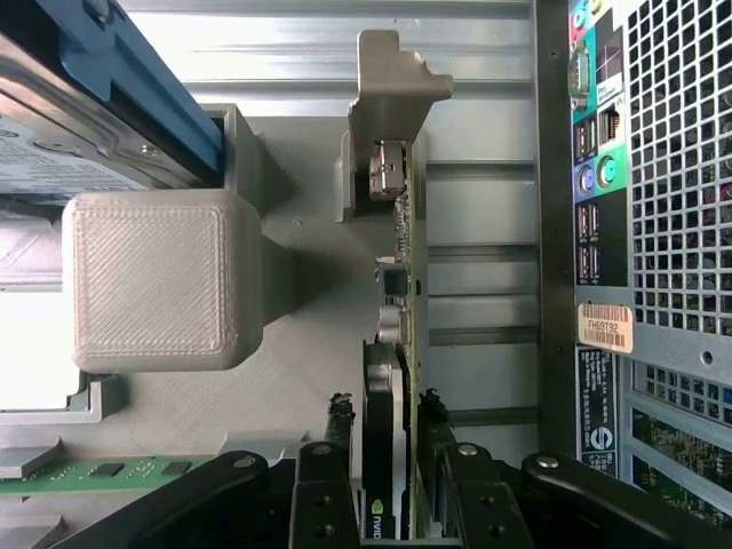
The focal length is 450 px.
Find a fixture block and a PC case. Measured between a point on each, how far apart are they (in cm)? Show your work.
Fixture block: at (149, 280), depth ≈ 6.8 cm
PC case: at (675, 172), depth ≈ 14.1 cm
Gap across the image ≈ 13.6 cm
Depth gap = 14.1 - 6.8 = 7.3 cm
Total distance = sqrt(gap across the image^2 + depth gap^2) = sqrt(13.6^2 + 7.3^2) = 15.4 cm
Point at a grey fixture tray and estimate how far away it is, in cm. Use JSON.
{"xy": [309, 379], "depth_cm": 20.9}
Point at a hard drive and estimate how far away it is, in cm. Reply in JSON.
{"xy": [70, 136], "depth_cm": 10.9}
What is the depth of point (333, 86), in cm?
21.6
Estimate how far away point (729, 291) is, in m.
0.122
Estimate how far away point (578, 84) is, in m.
0.190
